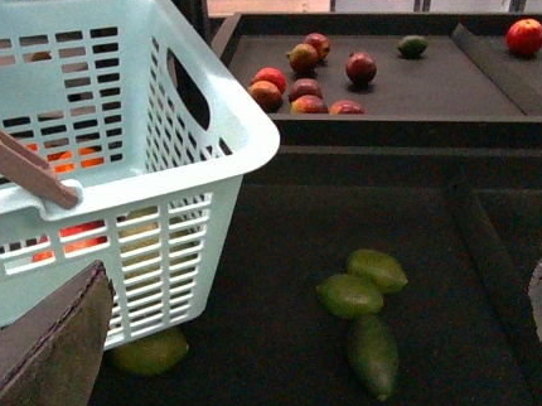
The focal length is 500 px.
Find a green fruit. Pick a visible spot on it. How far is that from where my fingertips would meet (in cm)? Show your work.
Where the fingertips would meet: at (307, 273), depth ≈ 10.0 cm
Green fruit: at (372, 265), depth ≈ 65.9 cm
Ahead = object depth − fingertip depth = 65.9 − 10.0 = 55.9 cm
Right of the fingertips ≈ 12.8 cm
Down from the fingertips ≈ 11.5 cm
Total distance = √(ahead² + right² + down²) = √(55.9² + 12.8² + 11.5²) = 58.5 cm
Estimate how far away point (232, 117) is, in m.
0.314
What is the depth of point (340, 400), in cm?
53.0
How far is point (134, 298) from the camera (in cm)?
35.4
